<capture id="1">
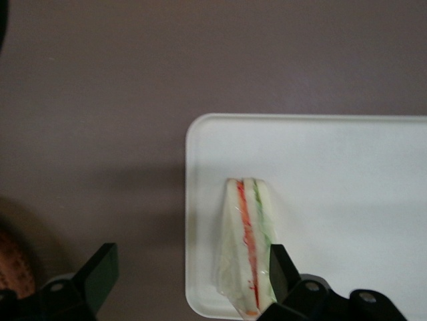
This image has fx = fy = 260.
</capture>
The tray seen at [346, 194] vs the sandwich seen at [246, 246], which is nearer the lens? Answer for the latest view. The sandwich.
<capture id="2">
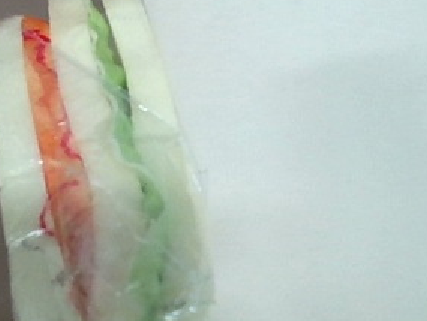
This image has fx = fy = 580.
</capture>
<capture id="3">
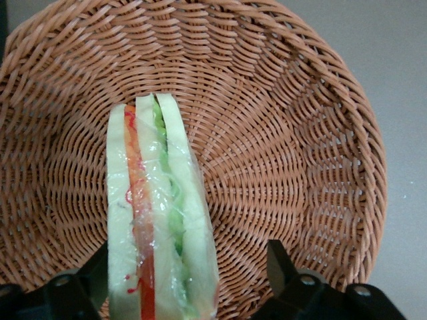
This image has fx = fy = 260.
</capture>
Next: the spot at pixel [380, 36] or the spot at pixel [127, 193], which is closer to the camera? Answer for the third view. The spot at pixel [127, 193].
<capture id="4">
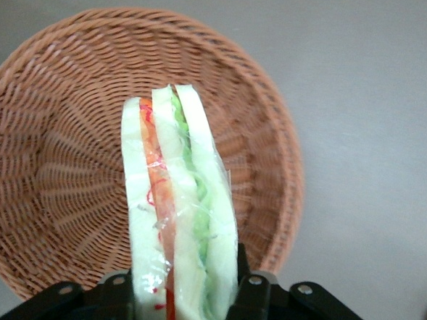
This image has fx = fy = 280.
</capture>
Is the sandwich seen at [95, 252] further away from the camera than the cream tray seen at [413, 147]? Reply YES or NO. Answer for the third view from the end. NO.
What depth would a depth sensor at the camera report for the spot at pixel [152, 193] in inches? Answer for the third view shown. Approximately 5.4 inches.
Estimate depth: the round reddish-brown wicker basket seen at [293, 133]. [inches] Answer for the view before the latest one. Approximately 8.3 inches.
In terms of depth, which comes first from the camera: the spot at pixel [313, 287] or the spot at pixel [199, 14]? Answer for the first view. The spot at pixel [313, 287].
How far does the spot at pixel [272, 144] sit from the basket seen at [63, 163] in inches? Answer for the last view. Approximately 8.1 inches.
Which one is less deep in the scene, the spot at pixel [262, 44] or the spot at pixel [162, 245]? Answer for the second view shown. The spot at pixel [162, 245].
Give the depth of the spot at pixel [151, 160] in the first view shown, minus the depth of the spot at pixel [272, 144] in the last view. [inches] 3.8 inches.
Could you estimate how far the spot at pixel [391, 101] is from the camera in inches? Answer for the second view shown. Approximately 12.7 inches.
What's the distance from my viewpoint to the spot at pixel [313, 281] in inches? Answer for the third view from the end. Approximately 12.9 inches.
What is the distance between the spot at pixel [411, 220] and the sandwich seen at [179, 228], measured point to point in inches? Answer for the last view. Approximately 10.9 inches.
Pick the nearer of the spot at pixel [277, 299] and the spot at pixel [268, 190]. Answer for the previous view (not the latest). The spot at pixel [277, 299].
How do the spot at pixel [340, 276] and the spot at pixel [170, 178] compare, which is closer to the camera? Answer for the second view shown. The spot at pixel [170, 178].
